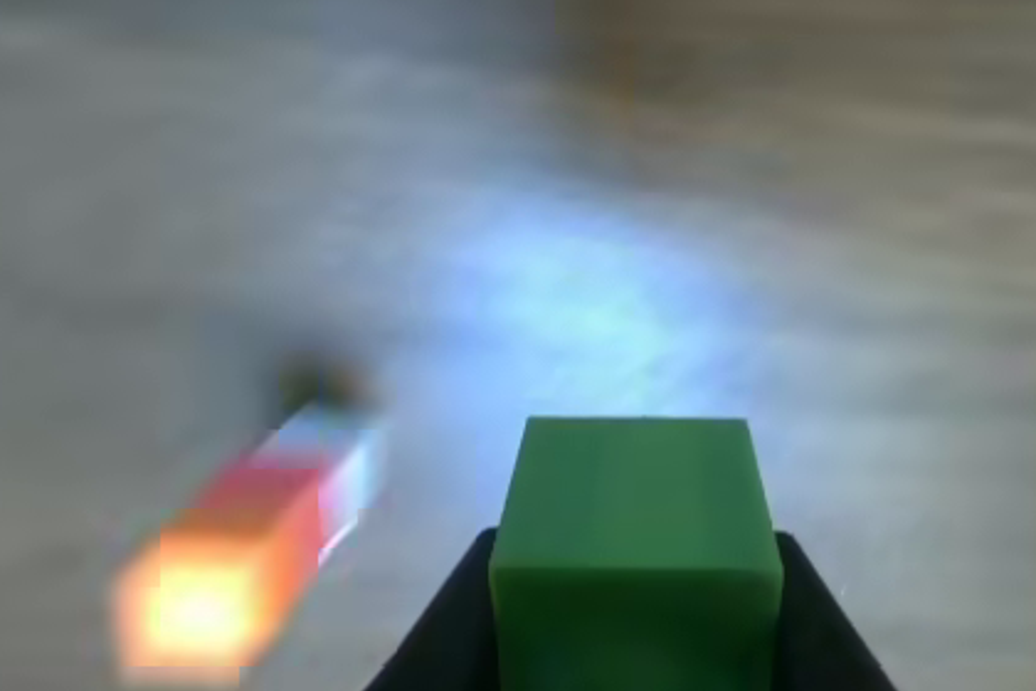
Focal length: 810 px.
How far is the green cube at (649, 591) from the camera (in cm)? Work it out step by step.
Physical size ≈ 2.8 cm
Opposite edges: (492, 591), (780, 591)
Apparent size = 780 - 492 = 288 px
Depth = focal length × physical size / apparent size = 810 × 2.8 / 288 = 7.9 cm
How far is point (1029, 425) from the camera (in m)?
0.247
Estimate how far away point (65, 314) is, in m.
0.237
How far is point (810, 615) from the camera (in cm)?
8.0
